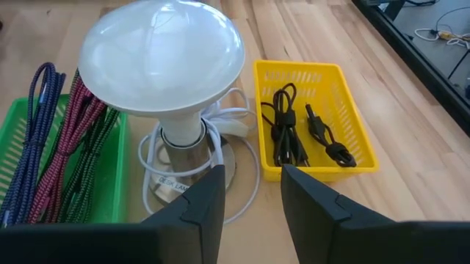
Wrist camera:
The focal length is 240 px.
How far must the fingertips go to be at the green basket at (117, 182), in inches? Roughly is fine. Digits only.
6

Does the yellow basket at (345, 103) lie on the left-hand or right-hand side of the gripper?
right

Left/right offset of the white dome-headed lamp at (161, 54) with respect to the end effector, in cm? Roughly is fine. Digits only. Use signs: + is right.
-5

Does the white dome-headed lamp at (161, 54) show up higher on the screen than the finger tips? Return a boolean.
true

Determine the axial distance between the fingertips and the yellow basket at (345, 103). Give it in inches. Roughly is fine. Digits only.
7

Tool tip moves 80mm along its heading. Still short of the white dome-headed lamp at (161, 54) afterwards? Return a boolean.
false

